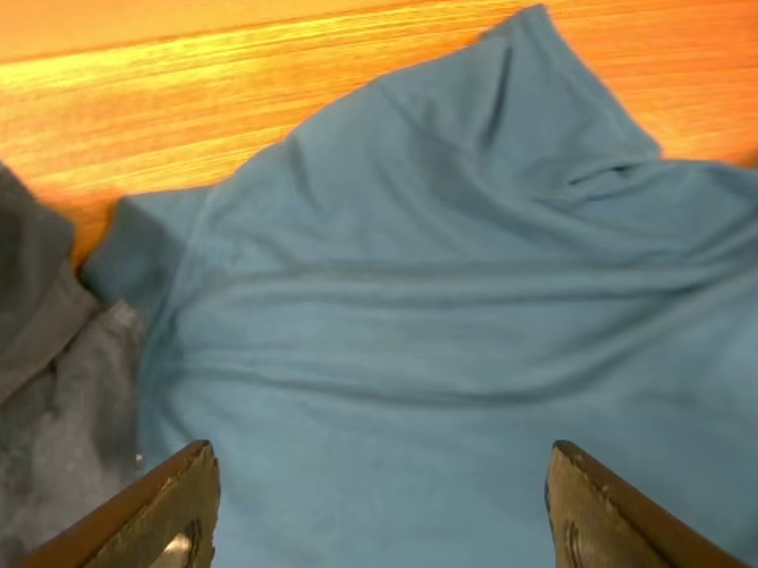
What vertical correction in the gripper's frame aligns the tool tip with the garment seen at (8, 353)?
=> Down 6.9cm.
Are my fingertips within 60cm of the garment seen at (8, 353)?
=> Yes.
